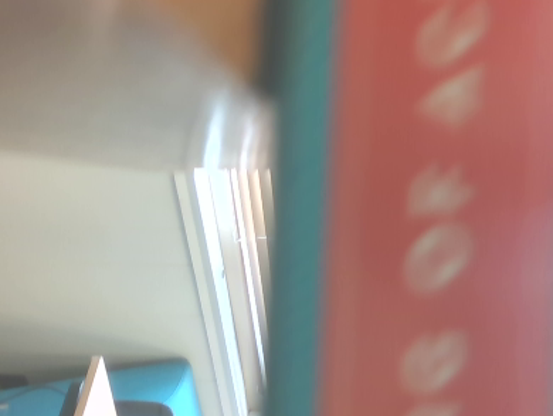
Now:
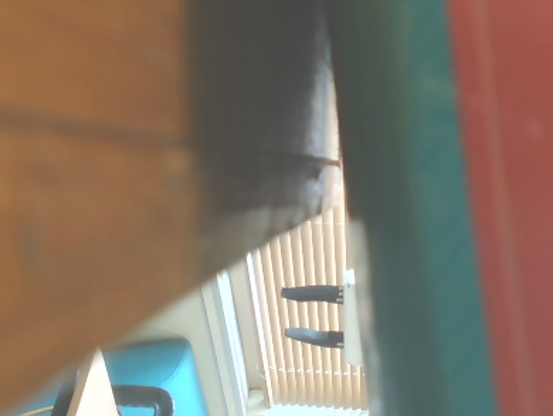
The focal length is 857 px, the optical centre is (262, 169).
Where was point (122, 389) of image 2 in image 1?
[124, 405]
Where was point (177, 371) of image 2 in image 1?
[178, 389]
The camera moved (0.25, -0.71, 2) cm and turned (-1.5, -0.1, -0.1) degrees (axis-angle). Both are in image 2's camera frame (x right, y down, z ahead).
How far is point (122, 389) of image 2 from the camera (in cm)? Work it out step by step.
Match in image 1: (124, 405)
Lens distortion: small
Without the rotation = (124, 405) rotated by (1.5, 0.1, 0.1) degrees = (126, 381)
Parallax in y = 381 − 389 = -8 px, too small to triangulate
Depth by eye ≈ 133.2 cm
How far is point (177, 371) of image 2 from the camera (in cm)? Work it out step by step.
Match in image 1: (178, 389)
Lens distortion: small
Without the rotation = (178, 389) rotated by (1.5, 0.1, 0.1) degrees = (180, 365)
Parallax in y = 365 − 371 = -6 px, too small to triangulate
Depth by eye ≈ 225.7 cm
